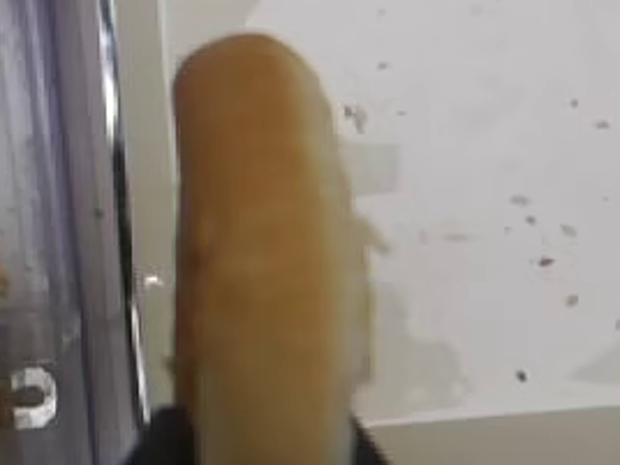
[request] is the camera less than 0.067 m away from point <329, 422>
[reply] no
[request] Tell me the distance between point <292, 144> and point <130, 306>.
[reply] around 0.144 m
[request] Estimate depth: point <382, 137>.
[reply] around 0.237 m
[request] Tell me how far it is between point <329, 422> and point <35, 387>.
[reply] around 0.160 m
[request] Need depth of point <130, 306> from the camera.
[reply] around 0.237 m
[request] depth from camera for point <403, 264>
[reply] around 0.243 m
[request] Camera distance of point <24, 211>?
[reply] around 0.232 m
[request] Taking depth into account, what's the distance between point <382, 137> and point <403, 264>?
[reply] around 0.028 m
